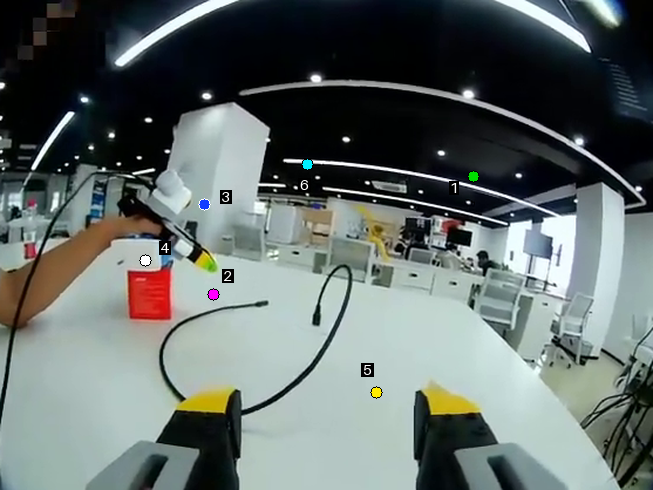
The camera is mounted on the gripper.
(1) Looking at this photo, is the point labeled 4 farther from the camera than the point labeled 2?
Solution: No.
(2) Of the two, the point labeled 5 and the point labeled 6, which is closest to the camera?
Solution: The point labeled 5.
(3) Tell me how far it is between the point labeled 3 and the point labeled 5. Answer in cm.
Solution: 285.6 centimetres.
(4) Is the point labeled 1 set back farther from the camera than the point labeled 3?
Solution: Yes.
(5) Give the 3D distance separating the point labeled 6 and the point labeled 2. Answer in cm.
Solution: 494.1 centimetres.
